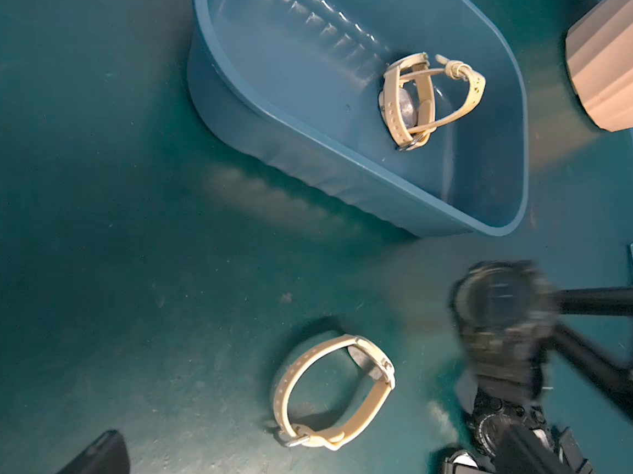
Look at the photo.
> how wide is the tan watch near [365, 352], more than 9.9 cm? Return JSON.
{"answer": false}
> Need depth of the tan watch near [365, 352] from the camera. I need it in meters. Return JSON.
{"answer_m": 0.215}
